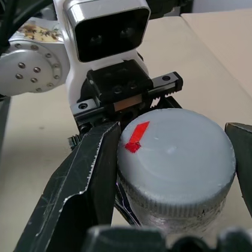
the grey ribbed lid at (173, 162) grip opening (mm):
43
